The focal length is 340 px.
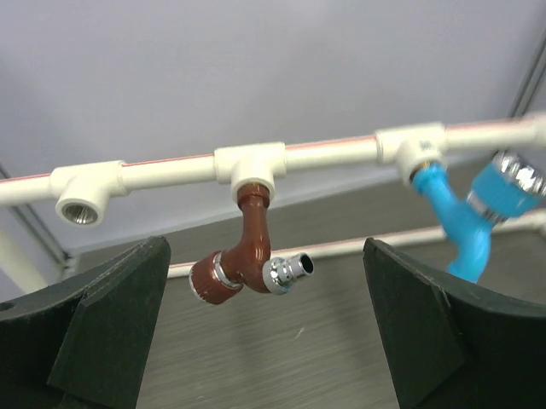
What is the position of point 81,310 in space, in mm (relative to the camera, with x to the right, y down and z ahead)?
(-47, 25, 80)

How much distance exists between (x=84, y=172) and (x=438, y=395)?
30.5 cm

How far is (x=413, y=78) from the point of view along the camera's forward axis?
2.429 feet

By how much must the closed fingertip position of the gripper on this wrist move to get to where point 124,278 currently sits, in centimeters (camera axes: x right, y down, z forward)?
(-4.3, 0.4, -4.5)

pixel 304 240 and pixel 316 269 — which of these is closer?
pixel 316 269

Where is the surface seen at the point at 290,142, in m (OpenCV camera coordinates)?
(0.038, -0.145, 0.763)

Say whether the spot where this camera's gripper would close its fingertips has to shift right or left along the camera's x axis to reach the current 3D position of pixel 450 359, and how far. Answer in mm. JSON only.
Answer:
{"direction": "right", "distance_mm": 46}

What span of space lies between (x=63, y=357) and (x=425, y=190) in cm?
25.2

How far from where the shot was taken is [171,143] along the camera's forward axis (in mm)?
687

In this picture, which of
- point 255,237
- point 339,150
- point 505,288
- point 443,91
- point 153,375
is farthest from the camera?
point 443,91

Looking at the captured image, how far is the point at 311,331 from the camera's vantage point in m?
0.58

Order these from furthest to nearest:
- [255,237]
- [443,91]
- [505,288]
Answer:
1. [443,91]
2. [505,288]
3. [255,237]

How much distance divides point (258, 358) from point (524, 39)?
2.914 feet

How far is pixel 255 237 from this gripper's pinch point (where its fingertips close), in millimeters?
85

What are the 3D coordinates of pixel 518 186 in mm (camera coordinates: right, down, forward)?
(141, -12, 191)

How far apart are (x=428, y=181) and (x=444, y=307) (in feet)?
0.64

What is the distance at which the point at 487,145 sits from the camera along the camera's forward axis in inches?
11.96

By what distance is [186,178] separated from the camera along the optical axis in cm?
29.4

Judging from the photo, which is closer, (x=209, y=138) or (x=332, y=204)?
(x=209, y=138)

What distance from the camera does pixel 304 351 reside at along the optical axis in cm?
55.1

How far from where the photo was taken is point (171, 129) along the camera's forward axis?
0.67 metres

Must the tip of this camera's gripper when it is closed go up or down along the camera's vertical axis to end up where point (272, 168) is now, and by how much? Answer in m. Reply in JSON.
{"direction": "up", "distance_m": 0.051}

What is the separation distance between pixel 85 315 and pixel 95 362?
1.5 cm

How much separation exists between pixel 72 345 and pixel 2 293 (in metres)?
0.69

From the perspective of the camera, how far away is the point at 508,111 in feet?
2.88

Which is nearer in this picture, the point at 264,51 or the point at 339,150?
the point at 339,150

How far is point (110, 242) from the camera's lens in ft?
2.57
